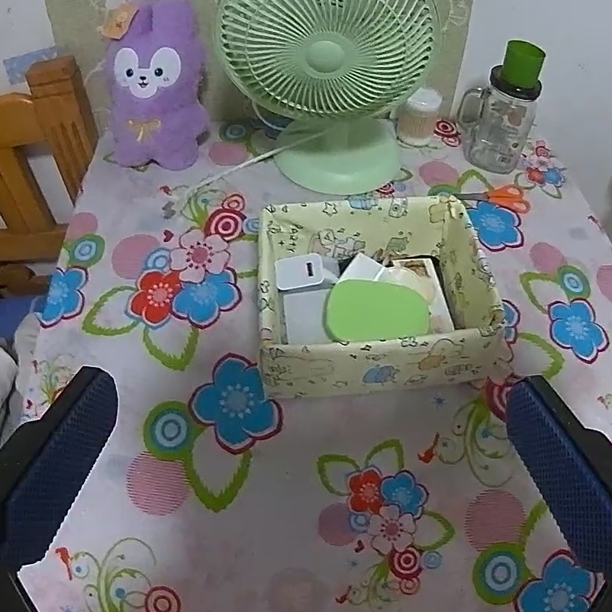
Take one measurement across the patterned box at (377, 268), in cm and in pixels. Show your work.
Actual size: about 17.7 cm
Edge pixels: (373, 198), (385, 389)
Size in the image = sqrt((385 - 373)^2 + (389 - 198)^2) = 191 px
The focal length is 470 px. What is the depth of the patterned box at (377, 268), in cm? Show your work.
Distance from the camera = focal length * actual size / size in the image = 470 * 17.7 / 191 = 43.6 cm
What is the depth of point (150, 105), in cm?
54.8
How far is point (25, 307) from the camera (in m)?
0.781
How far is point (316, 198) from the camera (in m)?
0.588
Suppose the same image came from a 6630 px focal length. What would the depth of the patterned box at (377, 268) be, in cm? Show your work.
Distance from the camera = focal length * actual size / size in the image = 6630 * 17.7 / 191 = 614.4 cm
